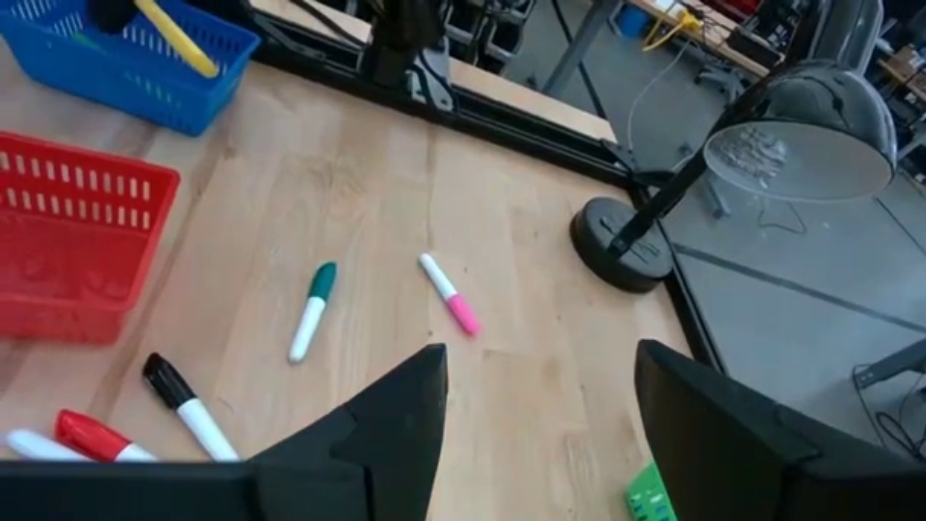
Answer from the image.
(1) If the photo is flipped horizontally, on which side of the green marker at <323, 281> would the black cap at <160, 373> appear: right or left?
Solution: right
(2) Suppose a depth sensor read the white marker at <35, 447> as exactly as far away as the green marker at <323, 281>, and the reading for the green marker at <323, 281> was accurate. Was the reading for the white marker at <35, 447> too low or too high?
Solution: too high
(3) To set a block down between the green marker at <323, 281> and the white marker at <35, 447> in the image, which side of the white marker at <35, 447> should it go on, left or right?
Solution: right
